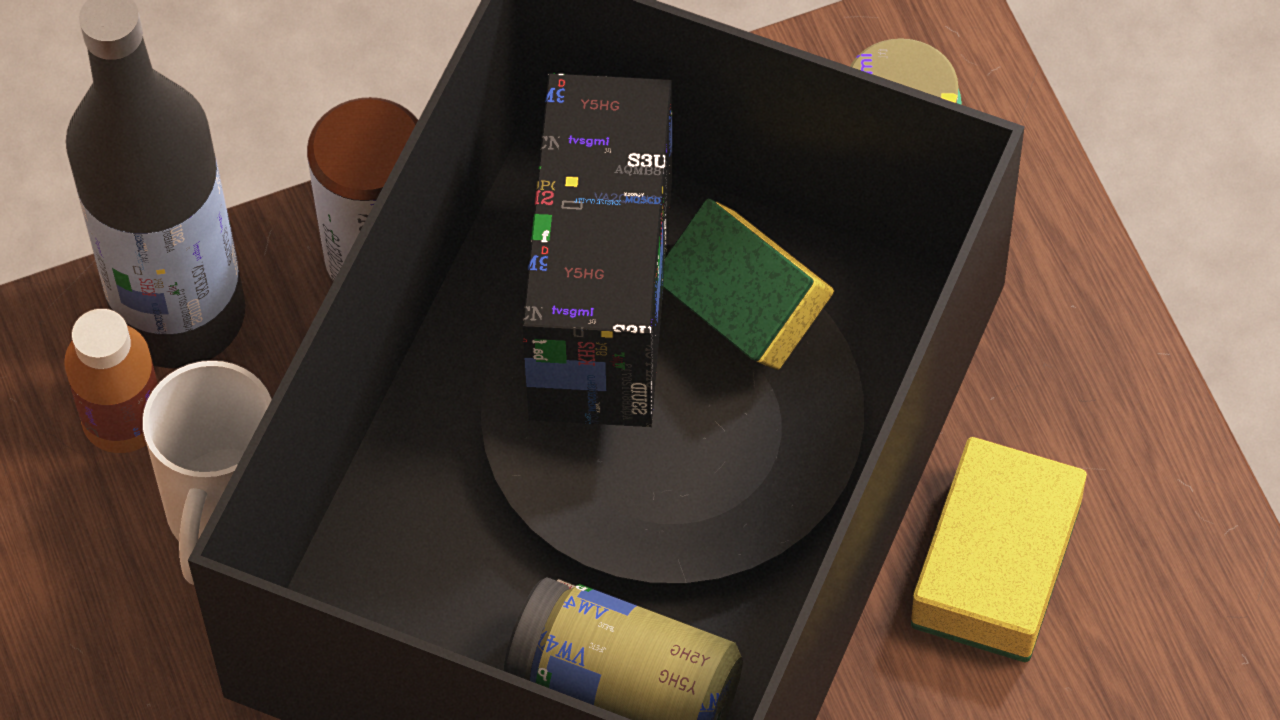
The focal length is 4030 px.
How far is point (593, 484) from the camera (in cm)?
222.6
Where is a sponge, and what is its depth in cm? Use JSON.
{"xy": [743, 284], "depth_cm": 221.8}
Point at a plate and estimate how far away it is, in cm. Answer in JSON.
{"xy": [698, 460], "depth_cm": 223.2}
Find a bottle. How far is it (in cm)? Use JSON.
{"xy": [152, 196], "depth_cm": 211.1}
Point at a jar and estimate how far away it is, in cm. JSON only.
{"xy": [621, 656], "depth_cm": 211.1}
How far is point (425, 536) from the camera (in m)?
2.217
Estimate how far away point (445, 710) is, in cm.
205.8
